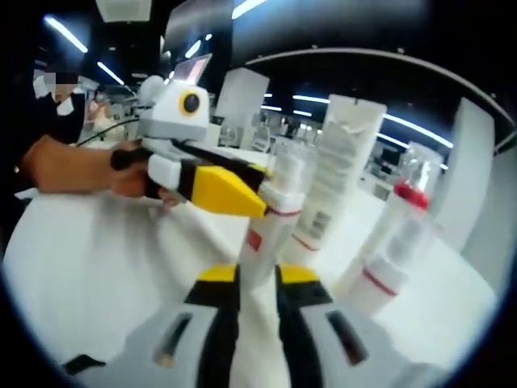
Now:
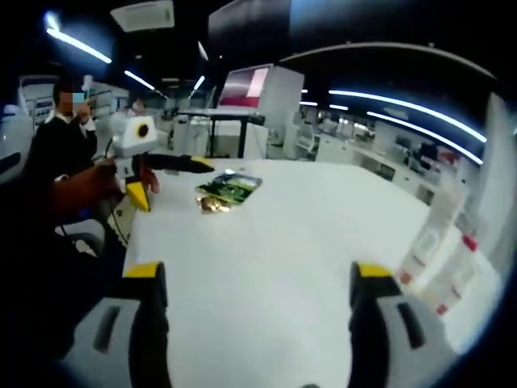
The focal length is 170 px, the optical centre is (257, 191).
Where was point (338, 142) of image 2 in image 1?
[293, 144]
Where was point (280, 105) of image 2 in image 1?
[241, 107]
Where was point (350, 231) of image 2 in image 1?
hidden
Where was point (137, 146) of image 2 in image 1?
moved
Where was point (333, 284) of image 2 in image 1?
[174, 243]
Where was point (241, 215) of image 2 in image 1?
hidden
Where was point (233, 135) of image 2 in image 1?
hidden
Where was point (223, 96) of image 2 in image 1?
hidden
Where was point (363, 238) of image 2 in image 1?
hidden
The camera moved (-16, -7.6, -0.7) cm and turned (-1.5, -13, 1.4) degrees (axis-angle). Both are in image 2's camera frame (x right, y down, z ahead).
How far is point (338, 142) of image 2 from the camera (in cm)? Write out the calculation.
Same point in image 1: (293, 144)
Lens distortion: too large to triangulate
Depth by eye: about 260.5 cm
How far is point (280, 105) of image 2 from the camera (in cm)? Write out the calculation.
Same point in image 1: (241, 107)
Lens distortion: too large to triangulate
Depth by eye: about 437.6 cm
